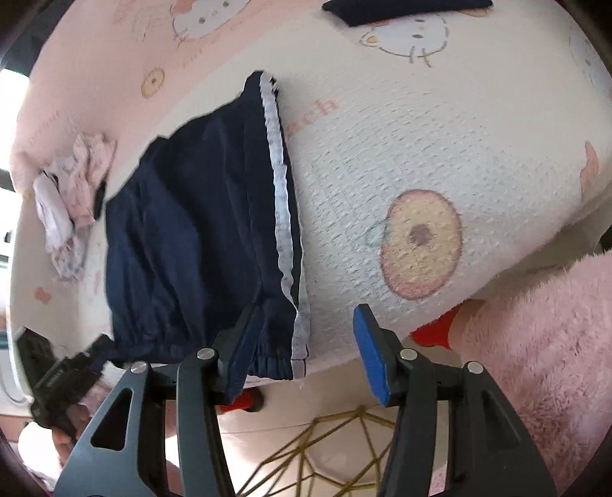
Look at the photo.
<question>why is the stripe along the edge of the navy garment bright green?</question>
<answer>It isn't green; the stripe on the navy garment is white or light grey.</answer>
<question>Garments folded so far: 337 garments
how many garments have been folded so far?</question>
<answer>337 garments have been folded so far.</answer>
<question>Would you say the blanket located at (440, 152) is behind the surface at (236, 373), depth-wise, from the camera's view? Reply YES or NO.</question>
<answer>YES.</answer>
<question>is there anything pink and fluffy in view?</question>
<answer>Yes, on the right side.</answer>
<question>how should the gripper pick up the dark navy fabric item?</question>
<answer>Pinch a fold of the fabric gently and lift slowly so it doesn't snag or drag the mat.</answer>
